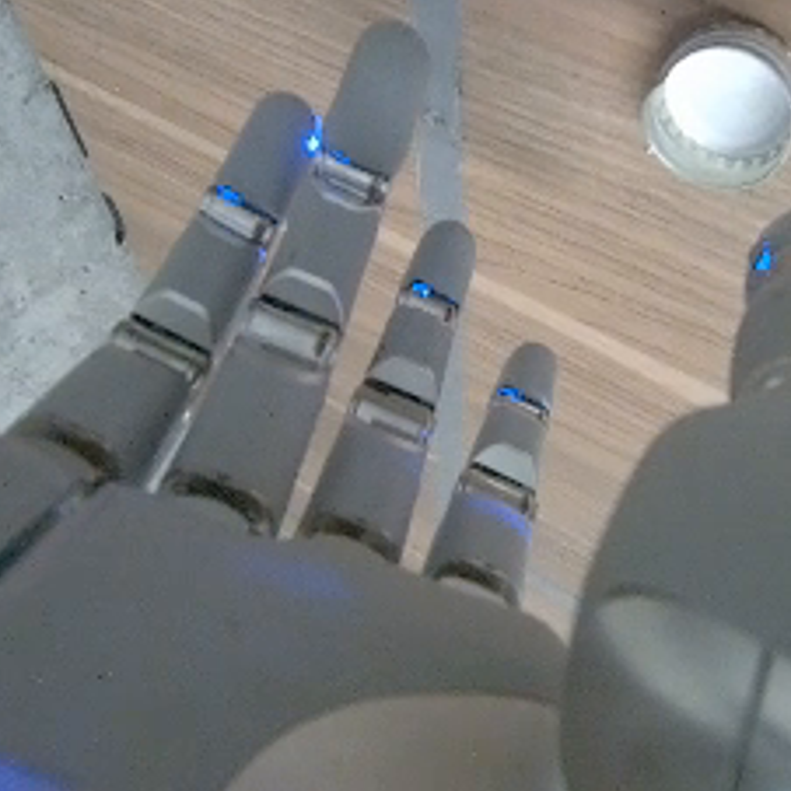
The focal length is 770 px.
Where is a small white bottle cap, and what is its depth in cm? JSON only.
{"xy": [726, 103], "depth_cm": 19.8}
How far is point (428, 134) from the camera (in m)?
0.27
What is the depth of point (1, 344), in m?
0.42
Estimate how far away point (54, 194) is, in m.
0.41
